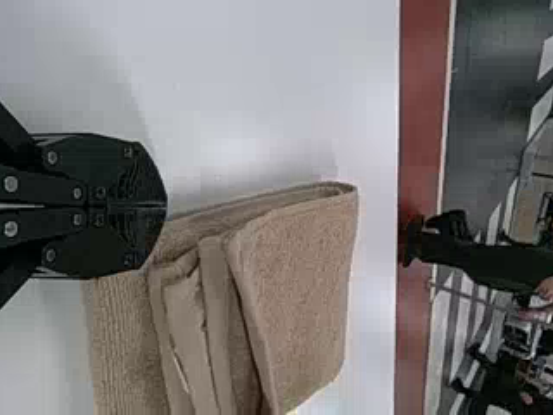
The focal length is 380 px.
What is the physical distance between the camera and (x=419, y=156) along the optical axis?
265.1cm

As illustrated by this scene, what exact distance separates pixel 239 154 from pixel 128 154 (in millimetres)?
103

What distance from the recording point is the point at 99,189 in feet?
0.555

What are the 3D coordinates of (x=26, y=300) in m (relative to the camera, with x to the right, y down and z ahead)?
(-0.128, 0.047, 0.195)

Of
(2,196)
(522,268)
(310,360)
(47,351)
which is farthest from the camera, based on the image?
(522,268)

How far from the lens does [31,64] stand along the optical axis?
17.3 centimetres

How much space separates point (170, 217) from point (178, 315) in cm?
6.2

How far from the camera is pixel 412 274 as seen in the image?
3.190 metres

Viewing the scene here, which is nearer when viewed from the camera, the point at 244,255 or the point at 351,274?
the point at 244,255

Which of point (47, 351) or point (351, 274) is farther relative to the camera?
point (351, 274)

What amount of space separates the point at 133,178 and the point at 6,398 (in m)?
0.134

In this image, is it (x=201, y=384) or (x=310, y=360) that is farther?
(x=310, y=360)

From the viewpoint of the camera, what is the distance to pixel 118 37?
0.197m

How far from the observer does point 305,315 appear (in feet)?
1.055

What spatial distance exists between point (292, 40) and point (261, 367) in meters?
0.247

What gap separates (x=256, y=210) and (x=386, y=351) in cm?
43.5

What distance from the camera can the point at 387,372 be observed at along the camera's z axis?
2.031 ft

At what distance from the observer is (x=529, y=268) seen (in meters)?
2.181

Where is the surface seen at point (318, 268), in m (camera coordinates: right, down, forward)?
(0.036, 0.052, 0.318)

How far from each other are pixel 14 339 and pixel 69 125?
0.372 feet

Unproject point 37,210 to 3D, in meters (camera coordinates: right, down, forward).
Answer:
(-0.089, 0.001, 0.142)

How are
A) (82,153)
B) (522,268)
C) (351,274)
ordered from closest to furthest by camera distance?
(82,153), (351,274), (522,268)

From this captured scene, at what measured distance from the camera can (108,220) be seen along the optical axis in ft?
0.571
